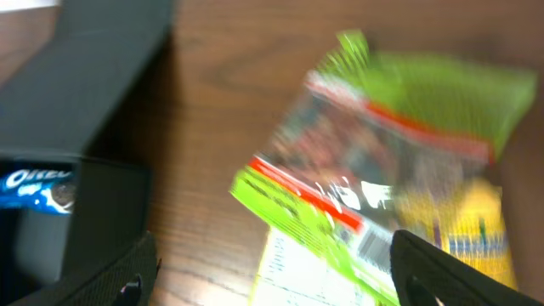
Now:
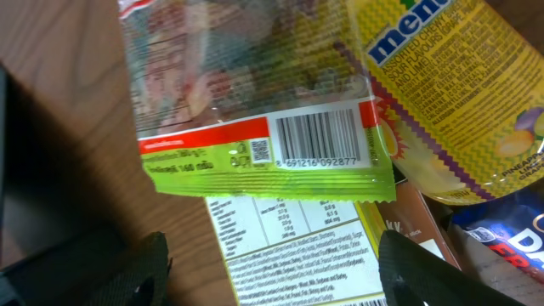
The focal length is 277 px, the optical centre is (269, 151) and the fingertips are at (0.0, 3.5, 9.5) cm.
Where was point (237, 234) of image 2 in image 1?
[279, 265]
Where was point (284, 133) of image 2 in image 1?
[368, 237]
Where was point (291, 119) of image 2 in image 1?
[379, 234]
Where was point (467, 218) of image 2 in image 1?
out of view
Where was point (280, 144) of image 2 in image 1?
[359, 240]
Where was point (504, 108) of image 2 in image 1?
out of view
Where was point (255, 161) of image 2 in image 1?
[335, 236]
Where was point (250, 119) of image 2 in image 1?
[351, 212]
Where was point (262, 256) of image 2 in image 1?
[290, 292]
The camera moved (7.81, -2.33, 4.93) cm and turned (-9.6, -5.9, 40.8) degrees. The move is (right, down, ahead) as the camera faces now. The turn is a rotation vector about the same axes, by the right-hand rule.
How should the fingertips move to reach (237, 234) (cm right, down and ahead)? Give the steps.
In image 1: (279, 265)
Lens distortion: small
Without the rotation = (279, 265) rotated by (9.6, 5.9, -40.8) degrees = (359, 177)
Disparity in x = 359 - 237 = 122 px
Pixels from centre = 359 - 269 = 90 px
Depth = (focal length × move right - pixels from centre × move ahead) / disparity = (277 × 7.81 - 90 × 4.93) / 122 = (2163.37 - 443.7) / 122 = 1719.67 / 122 = 14.1 cm
Right of the camera = (x - centre x) × depth / focal length = (237 - 269) × 14.1 / 277 = -1.6 cm
Down from the camera = (y - centre y) × depth / focal length = (234 - 151) × 14.1 / 277 = 4.2 cm
From the fingertips = (right, down, depth) - fingertips = (-1.6, 4.2, 14.1) - (0.0, 3.5, 9.5) = (-1.6, 0.7, 4.6) cm
Would the fingertips close on that exact spot? no
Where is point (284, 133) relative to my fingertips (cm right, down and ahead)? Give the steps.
In image 1: (368, 237)
Lens distortion: small
Without the rotation = (368, 237) rotated by (9.6, 5.9, -40.8) degrees = (416, 98)
Disparity in x = 416 - 284 = 132 px
Pixels from centre = 416 - 269 = 147 px
Depth = (focal length × move right - pixels from centre × move ahead) / disparity = (277 × 7.81 - 147 × 4.93) / 132 = (2163.37 - 724.71) / 132 = 1438.66 / 132 = 10.9 cm
Right of the camera = (x - centre x) × depth / focal length = (284 - 269) × 10.9 / 277 = 0.6 cm
Down from the camera = (y - centre y) × depth / focal length = (133 - 151) × 10.9 / 277 = -0.7 cm
From the fingertips = (right, down, depth) - fingertips = (0.6, -0.7, 10.9) - (0.0, 3.5, 9.5) = (0.6, -4.2, 1.4) cm
Would the fingertips close on that exact spot? no
